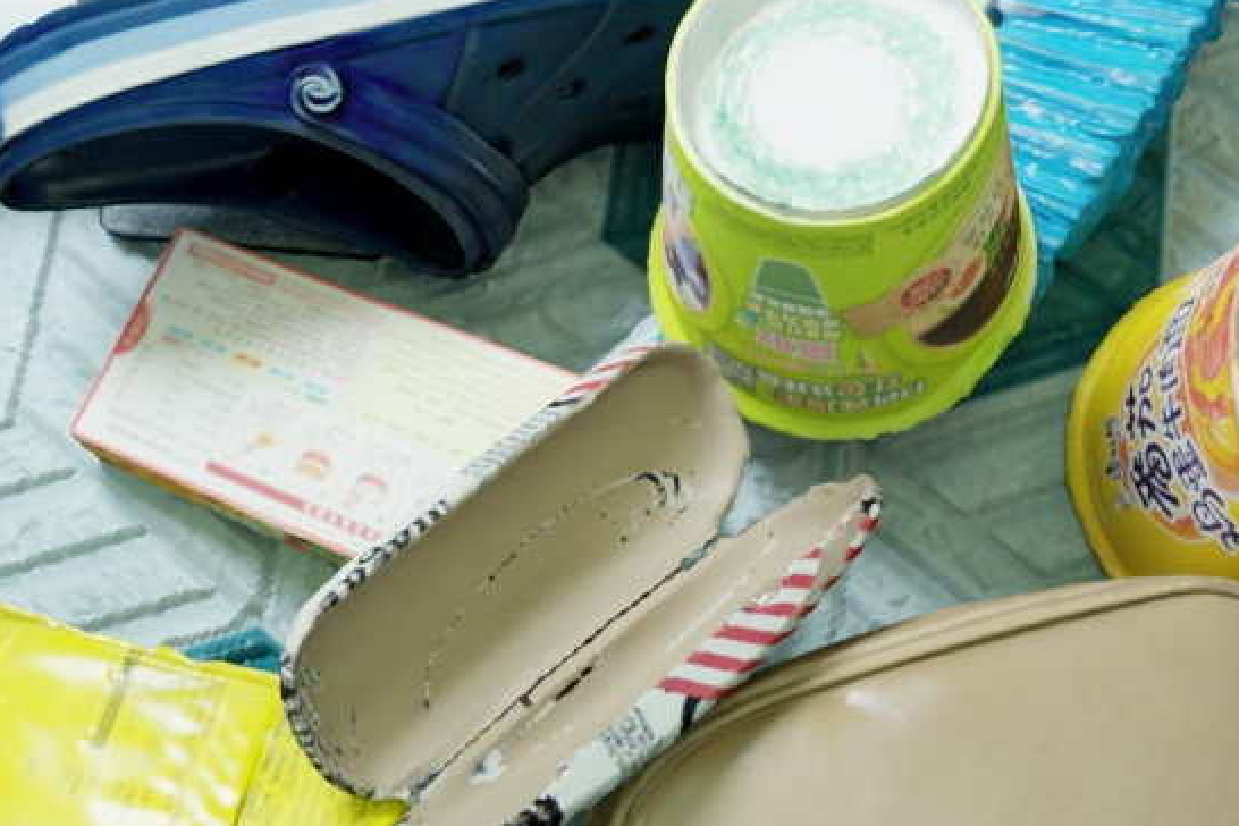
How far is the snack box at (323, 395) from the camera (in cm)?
62.6
